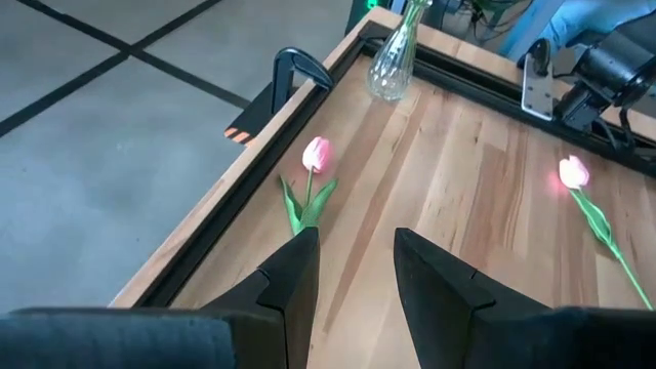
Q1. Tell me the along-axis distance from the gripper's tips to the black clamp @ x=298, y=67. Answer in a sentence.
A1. Moving straight along its axis, the tool tip reaches the level of the black clamp @ x=298, y=67 after 16.4 inches.

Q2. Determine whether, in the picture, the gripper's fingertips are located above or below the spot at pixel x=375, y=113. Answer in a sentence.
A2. In the picture, the gripper's fingertips are below the spot at pixel x=375, y=113.

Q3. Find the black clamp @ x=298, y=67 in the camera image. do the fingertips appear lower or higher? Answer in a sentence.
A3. In the camera image, the fingertips appear lower than the black clamp @ x=298, y=67.

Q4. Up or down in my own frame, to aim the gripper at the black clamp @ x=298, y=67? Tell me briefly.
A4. Shift up.

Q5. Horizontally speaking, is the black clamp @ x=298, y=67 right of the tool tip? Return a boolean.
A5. False

